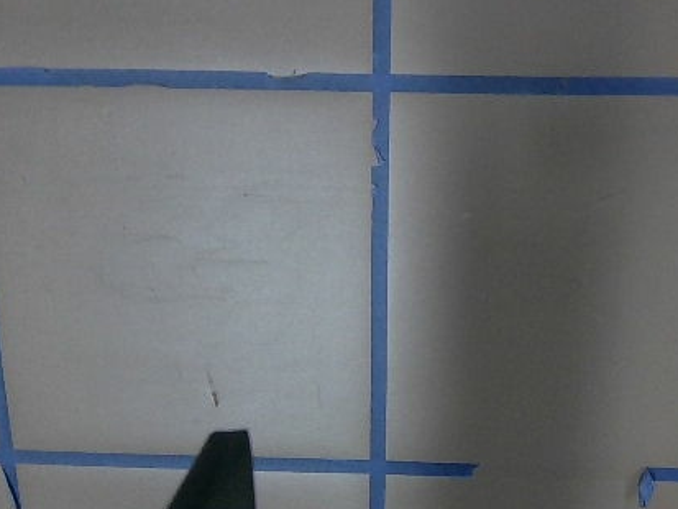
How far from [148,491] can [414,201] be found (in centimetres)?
25.8

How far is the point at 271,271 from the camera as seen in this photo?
0.461 metres

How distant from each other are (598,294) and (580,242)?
1.35 inches

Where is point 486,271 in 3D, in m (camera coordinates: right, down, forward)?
(0.087, 0.010, 0.446)

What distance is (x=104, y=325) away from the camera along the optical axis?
484 mm

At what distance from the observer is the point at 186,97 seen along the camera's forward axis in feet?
1.449

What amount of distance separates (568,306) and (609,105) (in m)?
0.119

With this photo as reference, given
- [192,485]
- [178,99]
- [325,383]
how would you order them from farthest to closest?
[325,383] > [178,99] > [192,485]

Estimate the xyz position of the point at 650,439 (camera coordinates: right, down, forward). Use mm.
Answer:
(194, 115, 460)

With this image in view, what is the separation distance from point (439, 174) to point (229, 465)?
324mm

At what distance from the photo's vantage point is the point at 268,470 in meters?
0.498

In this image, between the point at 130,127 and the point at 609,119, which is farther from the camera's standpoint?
the point at 130,127

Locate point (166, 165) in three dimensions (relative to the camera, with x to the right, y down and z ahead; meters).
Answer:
(-0.097, -0.051, 0.452)

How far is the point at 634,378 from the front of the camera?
17.75 inches

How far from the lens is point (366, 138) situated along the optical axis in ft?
1.428

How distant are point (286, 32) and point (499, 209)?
0.506 ft

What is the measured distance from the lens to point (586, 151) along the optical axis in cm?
42.1

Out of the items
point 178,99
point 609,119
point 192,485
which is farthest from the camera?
point 178,99

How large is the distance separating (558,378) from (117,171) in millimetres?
287

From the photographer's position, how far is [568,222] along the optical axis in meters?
0.432

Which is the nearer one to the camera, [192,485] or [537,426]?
[192,485]

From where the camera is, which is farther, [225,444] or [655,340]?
[655,340]

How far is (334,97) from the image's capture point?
432 mm
